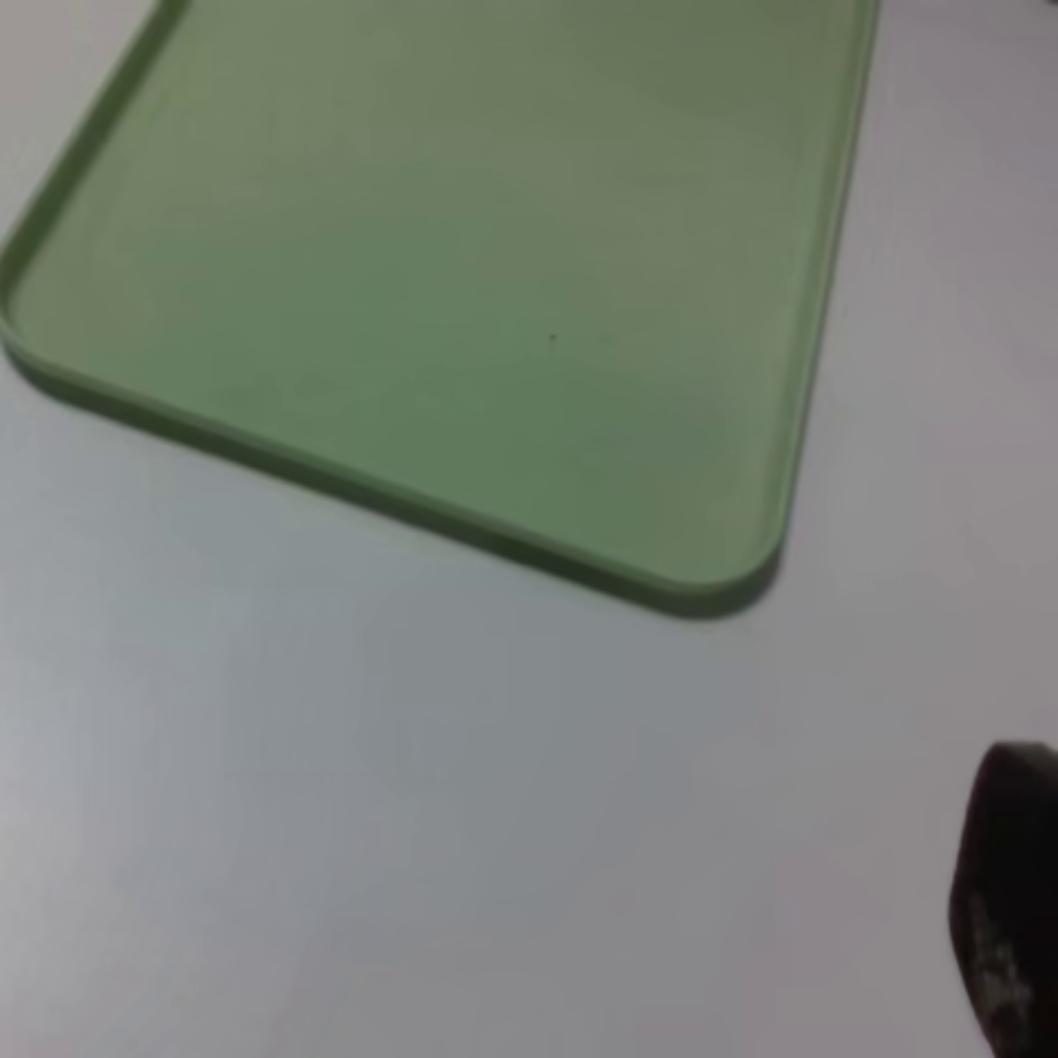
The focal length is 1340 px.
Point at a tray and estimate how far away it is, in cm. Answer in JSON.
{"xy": [488, 241], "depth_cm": 46.4}
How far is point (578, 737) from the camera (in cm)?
37.7
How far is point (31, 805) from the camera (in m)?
0.350
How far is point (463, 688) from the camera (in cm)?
38.1
